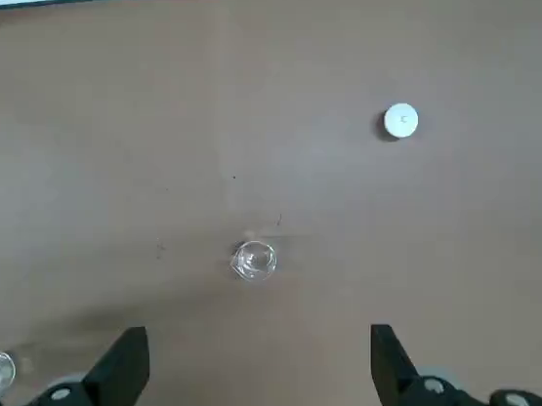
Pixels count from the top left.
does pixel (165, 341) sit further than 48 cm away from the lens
yes
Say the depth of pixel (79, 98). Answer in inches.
23.8 in
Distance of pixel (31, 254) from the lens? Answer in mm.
615 mm
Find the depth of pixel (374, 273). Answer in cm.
60.5 cm
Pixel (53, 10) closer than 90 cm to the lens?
yes
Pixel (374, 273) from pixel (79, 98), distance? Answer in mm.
548 mm
